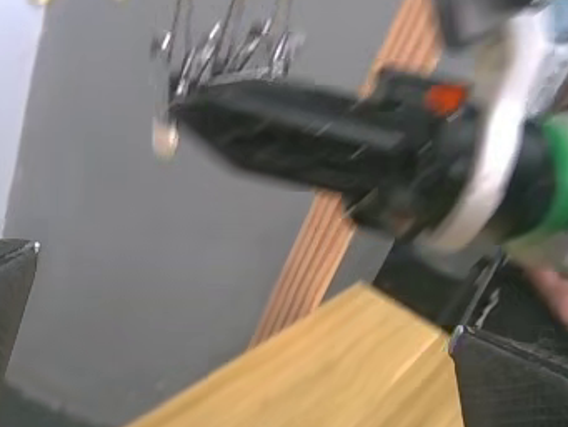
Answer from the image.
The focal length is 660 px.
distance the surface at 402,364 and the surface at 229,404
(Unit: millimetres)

158 millimetres

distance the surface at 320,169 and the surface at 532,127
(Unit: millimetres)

92 millimetres

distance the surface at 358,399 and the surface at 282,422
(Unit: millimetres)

69 millimetres

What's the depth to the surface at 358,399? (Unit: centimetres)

48.6 centimetres

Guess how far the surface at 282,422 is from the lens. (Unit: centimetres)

44.8 centimetres

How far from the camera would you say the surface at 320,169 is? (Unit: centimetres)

22.8 centimetres

